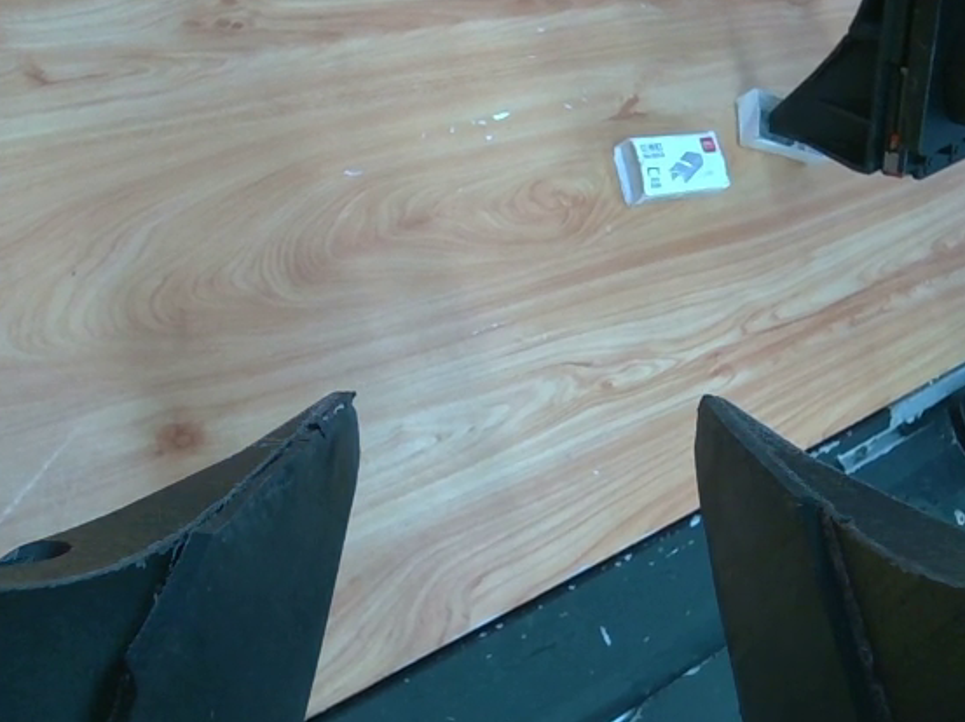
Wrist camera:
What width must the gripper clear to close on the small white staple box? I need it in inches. About 1.3 inches.
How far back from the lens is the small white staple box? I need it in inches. About 14.7 inches.
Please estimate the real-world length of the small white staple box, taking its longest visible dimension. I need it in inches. About 2.2 inches.
